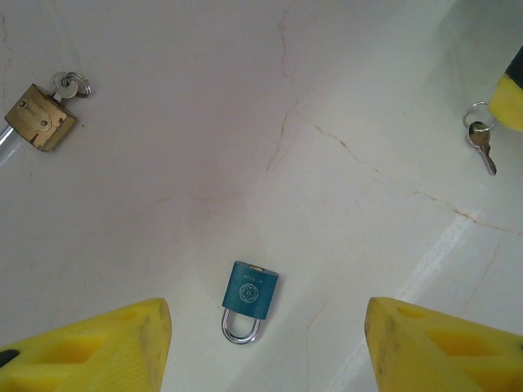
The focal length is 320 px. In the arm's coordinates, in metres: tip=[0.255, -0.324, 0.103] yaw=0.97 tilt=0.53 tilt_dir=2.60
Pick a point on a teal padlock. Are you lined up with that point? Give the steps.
Teal padlock: at (249, 296)
Going straight down, the gripper lands at: (271, 273)
Gap right in the image ≈ -0.012 m
Gap up in the image ≈ -0.011 m
Image right, in the arm's axes = (cos(yaw), sin(yaw)) = (cos(0.97), sin(0.97)) = (0.565, 0.825)
Image up, in the arm's axes = (-sin(yaw), cos(yaw)) = (-0.825, 0.565)
Move = gap right × image right + gap up × image up = -0.012 × (0.565, 0.825) + (-0.011) × (-0.825, 0.565) = (0.002, -0.016) m
Target = tip + move = (0.255, -0.324) + (0.002, -0.016) = (0.257, -0.340) m
Distance to move = √(0.002² + (-0.016)²) = 0.016 m
Lined up (within 0.02 m)? 0.016 < 0.02, so yes
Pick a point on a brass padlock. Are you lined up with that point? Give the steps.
Brass padlock: at (39, 118)
Going straight down, the gripper lands at: (271, 273)
Gap right in the image ≈ -0.125 m
Gap up in the image ≈ 0.085 m
Image right, in the arm's axes = (cos(yaw), sin(yaw)) = (cos(0.97), sin(0.97)) = (0.565, 0.825)
Image up, in the arm's axes = (-sin(yaw), cos(yaw)) = (-0.825, 0.565)
Move = gap right × image right + gap up × image up = -0.125 × (0.565, 0.825) + 0.085 × (-0.825, 0.565) = (-0.141, -0.055) m
Target = tip + move = (0.255, -0.324) + (-0.141, -0.055) = (0.114, -0.379) m
Distance to move = √((-0.141)² + (-0.055)²) = 0.151 m
Lined up (within 0.02 m)? 0.151 ≥ 0.02, so no
